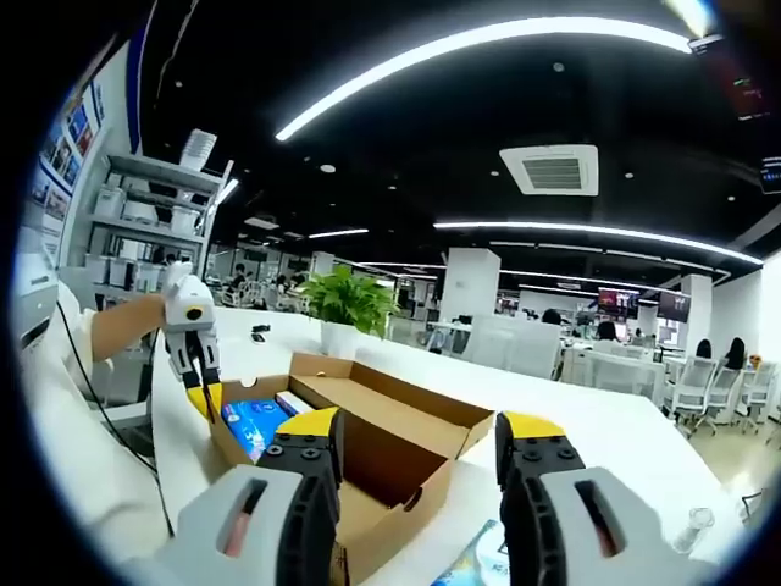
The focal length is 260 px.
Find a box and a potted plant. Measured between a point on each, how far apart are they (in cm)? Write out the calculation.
Box: at (366, 427), depth ≈ 28.2 cm
Potted plant: at (349, 303), depth ≈ 86.2 cm
Offset across the image ≈ 20.9 cm
Depth offset = 86.2 - 28.2 = 58.0 cm
Distance = √(offset across the image² + depth offset²) = √(20.9² + 58.0²) = 61.7 cm
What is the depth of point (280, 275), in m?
5.16
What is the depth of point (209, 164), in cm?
267.2
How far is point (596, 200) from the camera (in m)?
2.42
